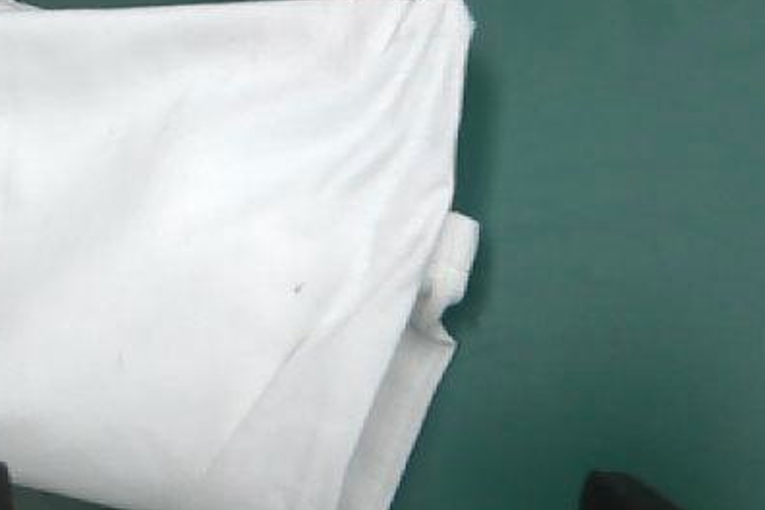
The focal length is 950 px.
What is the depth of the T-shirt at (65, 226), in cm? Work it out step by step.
Physical size ≈ 15.8 cm
Opposite edges: (52, 488), (76, 10)
Apparent size = √((76 − 52)² + (488 − 10)²) = 479 px
Depth = focal length × physical size / apparent size = 950 × 15.8 / 479 = 31.3 cm
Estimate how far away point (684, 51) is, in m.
0.269
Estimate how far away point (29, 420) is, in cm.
29.0
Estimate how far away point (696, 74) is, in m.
0.267
